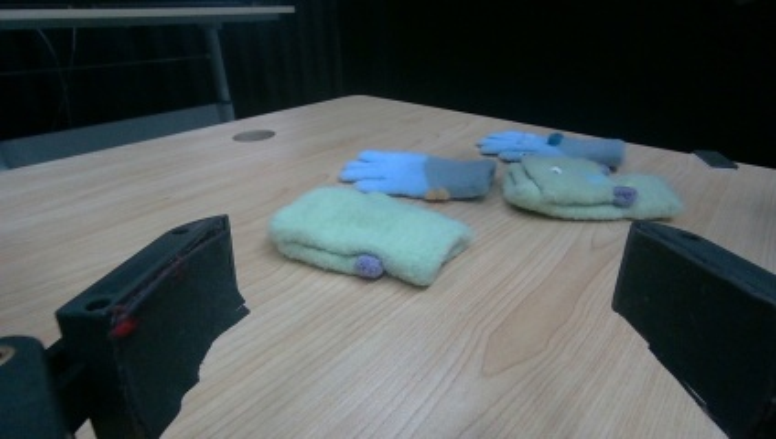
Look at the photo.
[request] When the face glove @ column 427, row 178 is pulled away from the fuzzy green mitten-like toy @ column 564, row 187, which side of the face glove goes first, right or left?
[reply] Left.
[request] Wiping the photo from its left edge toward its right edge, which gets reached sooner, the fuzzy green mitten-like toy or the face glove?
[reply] The face glove.
